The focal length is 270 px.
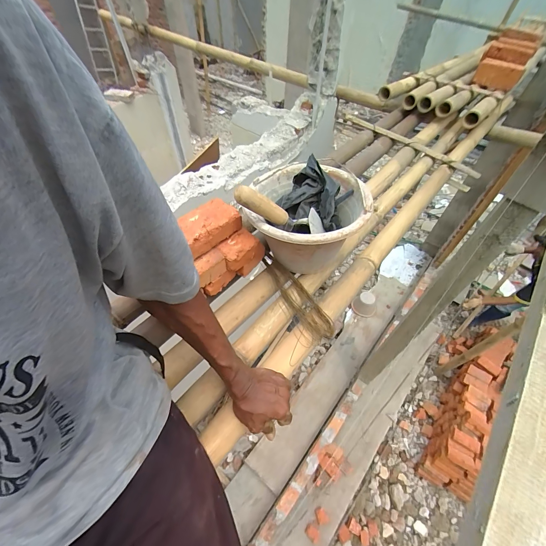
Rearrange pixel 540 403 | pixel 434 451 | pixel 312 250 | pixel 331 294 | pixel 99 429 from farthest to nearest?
pixel 434 451 > pixel 331 294 > pixel 312 250 > pixel 99 429 > pixel 540 403

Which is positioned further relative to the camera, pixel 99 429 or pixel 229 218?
pixel 229 218

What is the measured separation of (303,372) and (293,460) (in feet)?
2.606

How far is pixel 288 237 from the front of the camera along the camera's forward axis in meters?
0.487

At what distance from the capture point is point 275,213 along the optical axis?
0.495 metres

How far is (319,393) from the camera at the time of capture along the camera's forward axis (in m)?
2.400

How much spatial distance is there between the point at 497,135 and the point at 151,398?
158.2 centimetres

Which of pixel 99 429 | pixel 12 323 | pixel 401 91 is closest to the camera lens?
pixel 12 323

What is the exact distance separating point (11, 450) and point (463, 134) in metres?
1.427

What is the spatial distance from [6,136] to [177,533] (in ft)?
1.347

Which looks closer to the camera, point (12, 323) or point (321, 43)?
point (12, 323)

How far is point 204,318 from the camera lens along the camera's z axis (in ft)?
1.306

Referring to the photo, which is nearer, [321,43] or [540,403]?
[540,403]

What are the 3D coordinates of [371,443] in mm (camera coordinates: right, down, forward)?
(826, 1436, 2304)

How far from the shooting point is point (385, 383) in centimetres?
231.1

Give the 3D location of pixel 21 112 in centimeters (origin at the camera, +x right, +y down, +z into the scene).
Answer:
(-12.4, -7.9, 13.5)

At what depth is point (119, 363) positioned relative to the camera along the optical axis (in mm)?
368

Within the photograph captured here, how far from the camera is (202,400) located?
477 millimetres

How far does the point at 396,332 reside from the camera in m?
1.741

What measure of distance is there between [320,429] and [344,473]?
384mm

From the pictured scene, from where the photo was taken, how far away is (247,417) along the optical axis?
0.441 metres

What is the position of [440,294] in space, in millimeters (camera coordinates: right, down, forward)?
(797, 105, 1306)

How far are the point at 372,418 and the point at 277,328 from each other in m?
2.104
